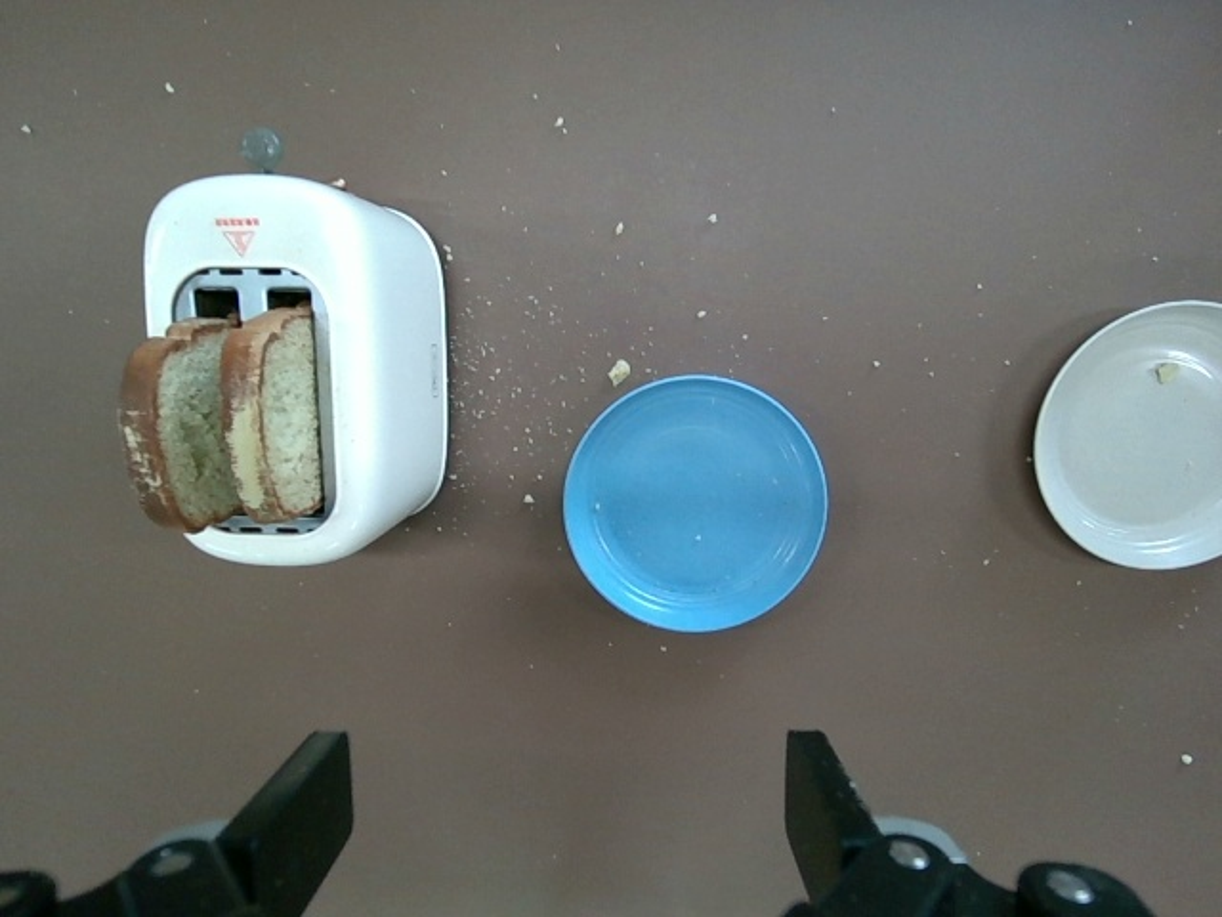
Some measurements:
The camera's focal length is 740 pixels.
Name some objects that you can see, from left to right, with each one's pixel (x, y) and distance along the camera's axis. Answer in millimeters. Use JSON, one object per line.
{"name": "bread slice", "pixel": [170, 405], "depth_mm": 358}
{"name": "white toaster", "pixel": [249, 245], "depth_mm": 397}
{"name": "bread slice", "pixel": [268, 365], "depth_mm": 354}
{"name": "blue plate", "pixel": [692, 503], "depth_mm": 573}
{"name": "white plate", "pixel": [1127, 457], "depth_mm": 552}

